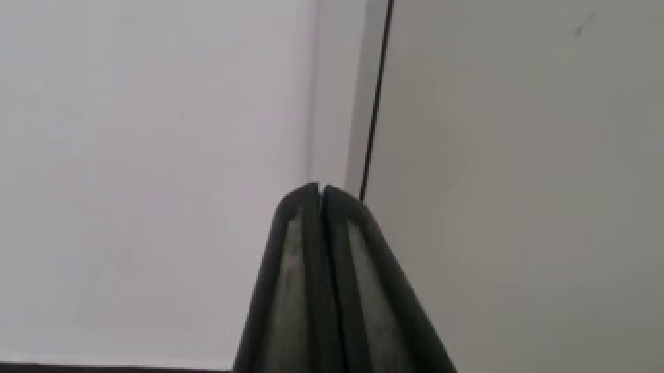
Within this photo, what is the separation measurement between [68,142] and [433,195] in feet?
1.543

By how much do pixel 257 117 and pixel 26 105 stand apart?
0.248 meters

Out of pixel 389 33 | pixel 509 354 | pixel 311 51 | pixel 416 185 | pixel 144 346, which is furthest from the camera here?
pixel 144 346

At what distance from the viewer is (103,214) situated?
0.741 m

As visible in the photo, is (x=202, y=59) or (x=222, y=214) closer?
(x=202, y=59)

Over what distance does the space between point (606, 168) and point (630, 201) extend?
0.033 meters

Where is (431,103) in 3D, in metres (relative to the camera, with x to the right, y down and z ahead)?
(0.050, -0.042, 0.334)

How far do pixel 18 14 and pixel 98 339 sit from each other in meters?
0.477

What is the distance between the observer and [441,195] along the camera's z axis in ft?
1.220

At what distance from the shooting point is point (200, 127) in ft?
2.237

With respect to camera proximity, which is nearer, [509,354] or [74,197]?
[509,354]

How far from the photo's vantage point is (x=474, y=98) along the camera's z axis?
13.18 inches

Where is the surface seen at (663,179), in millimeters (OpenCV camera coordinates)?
(189, -3, 381)

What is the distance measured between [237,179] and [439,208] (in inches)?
15.27

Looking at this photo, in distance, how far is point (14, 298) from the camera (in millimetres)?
811

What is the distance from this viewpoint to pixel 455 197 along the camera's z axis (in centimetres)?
37.4

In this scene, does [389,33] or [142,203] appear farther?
[142,203]

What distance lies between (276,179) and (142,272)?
0.763 ft

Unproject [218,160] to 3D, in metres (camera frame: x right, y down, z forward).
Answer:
(-0.130, -0.029, 0.706)

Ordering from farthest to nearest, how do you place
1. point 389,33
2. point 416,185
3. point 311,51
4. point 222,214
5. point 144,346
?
1. point 144,346
2. point 222,214
3. point 311,51
4. point 416,185
5. point 389,33

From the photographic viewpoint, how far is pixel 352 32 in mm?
330

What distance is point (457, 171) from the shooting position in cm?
36.3

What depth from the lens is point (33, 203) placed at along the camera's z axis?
28.51 inches
